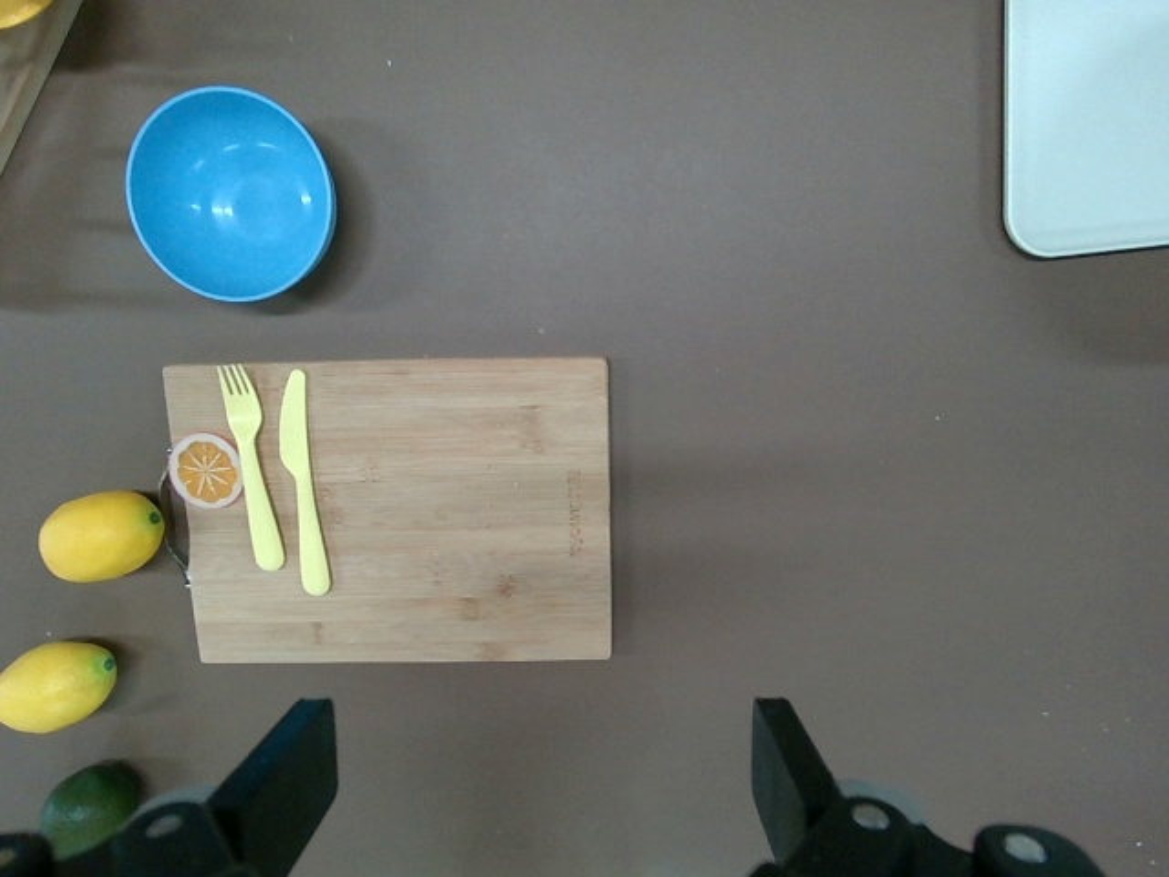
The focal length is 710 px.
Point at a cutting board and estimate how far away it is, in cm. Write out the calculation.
Position in the image: (461, 474)
Edges: (187, 514), (609, 508)
Size in pixels = √((609 − 187)² + (514 − 508)²) = 422 px
Actual size ≈ 32.3 cm
Depth = focal length × actual size / size in pixels = 710 × 32.3 / 422 = 54.3 cm
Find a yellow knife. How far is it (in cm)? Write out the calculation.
Position in the image: (294, 412)
Edges: (288, 379), (314, 593)
Size in pixels = √((314 − 288)² + (593 − 379)²) = 216 px
Actual size ≈ 16.5 cm
Depth = focal length × actual size / size in pixels = 710 × 16.5 / 216 = 54.2 cm
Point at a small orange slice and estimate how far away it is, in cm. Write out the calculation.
Position in the image: (205, 461)
Edges: (205, 433), (205, 508)
Size in pixels = 508 − 433 = 75 px
Actual size ≈ 5.8 cm
Depth = focal length × actual size / size in pixels = 710 × 5.8 / 75 = 54.9 cm
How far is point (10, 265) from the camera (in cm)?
51.7
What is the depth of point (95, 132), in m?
0.50
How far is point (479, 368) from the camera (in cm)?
51.9
